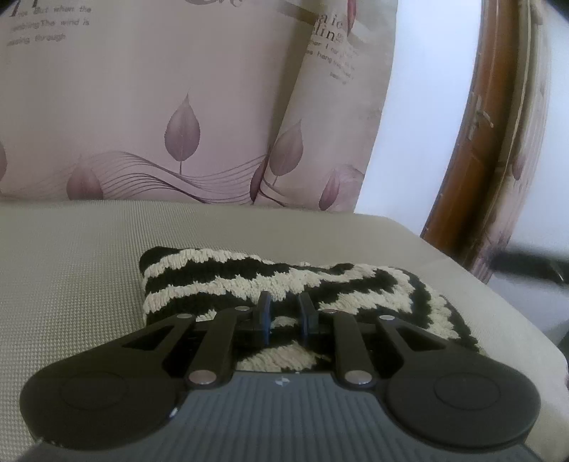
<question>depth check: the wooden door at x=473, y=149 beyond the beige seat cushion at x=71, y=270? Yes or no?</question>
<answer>yes</answer>
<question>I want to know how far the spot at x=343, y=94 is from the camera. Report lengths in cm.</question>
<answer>38.3 cm, roughly.</answer>
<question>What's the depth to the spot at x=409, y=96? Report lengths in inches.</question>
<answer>Its depth is about 19.5 in.</answer>
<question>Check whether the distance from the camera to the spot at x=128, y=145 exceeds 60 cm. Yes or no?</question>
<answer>no</answer>
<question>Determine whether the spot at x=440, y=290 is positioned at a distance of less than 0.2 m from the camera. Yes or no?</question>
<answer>no</answer>
